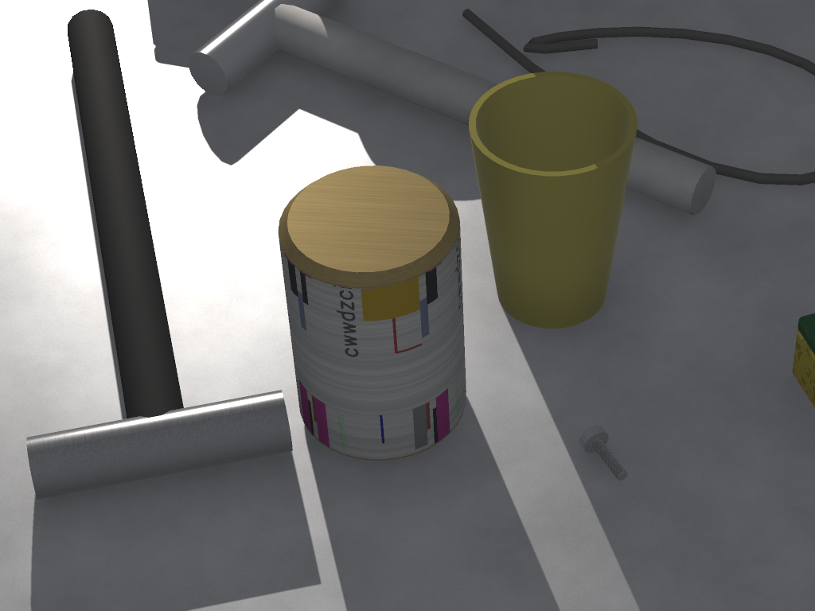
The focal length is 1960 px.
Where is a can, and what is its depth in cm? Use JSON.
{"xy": [376, 310], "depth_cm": 78.1}
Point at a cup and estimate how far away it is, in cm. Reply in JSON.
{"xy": [552, 211], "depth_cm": 84.1}
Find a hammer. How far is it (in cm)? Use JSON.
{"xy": [138, 319], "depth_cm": 88.2}
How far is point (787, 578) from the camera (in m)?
0.791
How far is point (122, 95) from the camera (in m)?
1.013
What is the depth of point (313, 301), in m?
0.788
